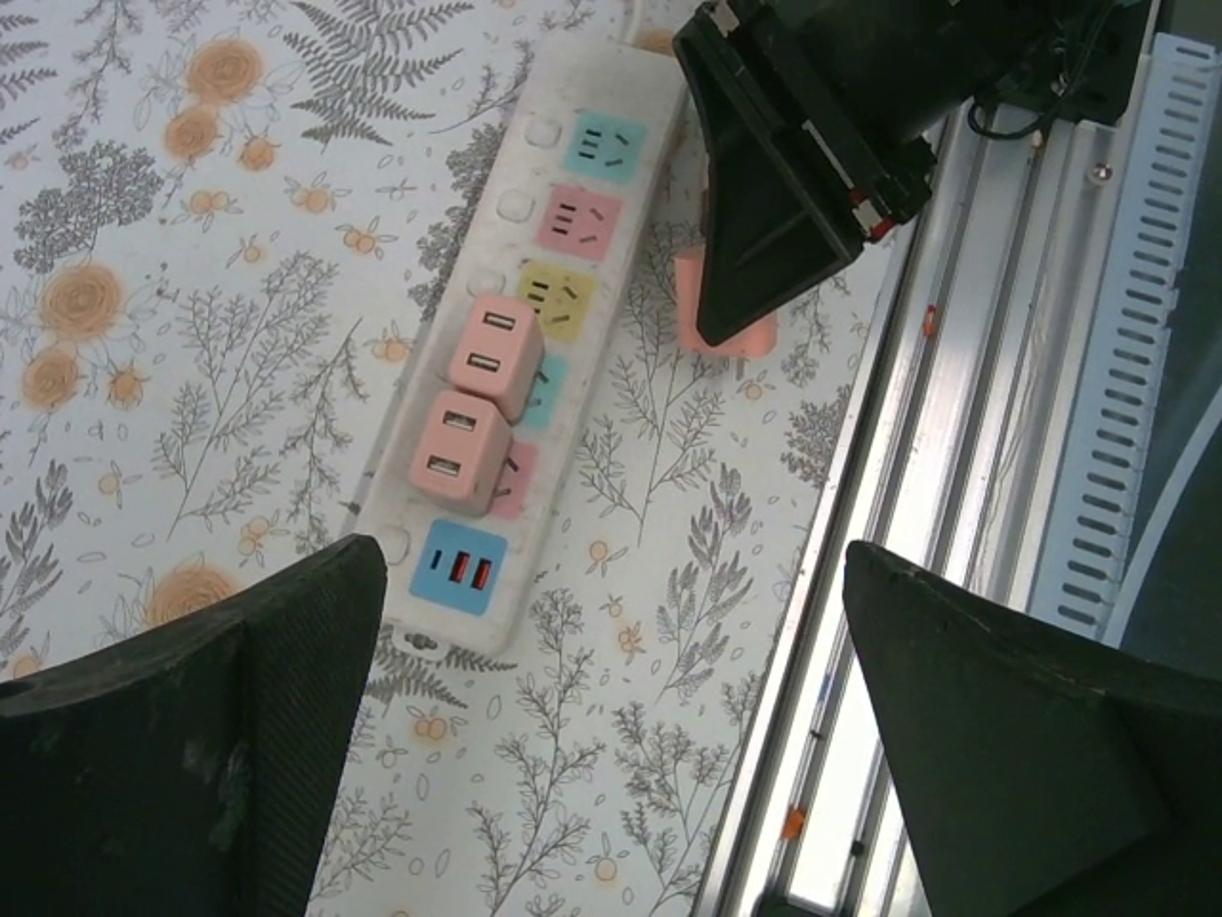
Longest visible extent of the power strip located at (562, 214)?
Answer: 11.7 inches.
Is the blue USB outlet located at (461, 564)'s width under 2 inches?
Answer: Yes.
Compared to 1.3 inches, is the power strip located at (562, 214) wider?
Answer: Yes.
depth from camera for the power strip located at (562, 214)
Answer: 13.9 inches.
